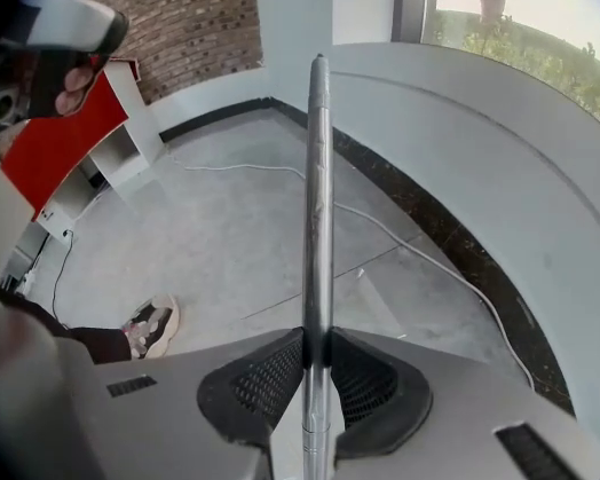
When you look at this photo, can you tell me which of the two, the handle near x=317, y=209 or point x=304, y=107, is positioned farther away from the camera that took it?
A) the handle near x=317, y=209 B) point x=304, y=107

B

Point x=338, y=375: less than 190 mm from camera?
A) Yes B) No

A

Estimate the true distance between the handle near x=317, y=209 and point x=228, y=140.
A) 474 mm B) 697 mm C) 1023 mm D) 323 mm

C

Report the depth value at point x=202, y=323.
A) 690 mm B) 316 mm C) 1509 mm D) 145 mm

B

How long would a straight line from point x=180, y=152 to point x=218, y=104 be?
A) 600 mm B) 1270 mm

A

Would you say point x=228, y=140 lies more than 2000 mm from where the camera is?
A) No B) Yes

A

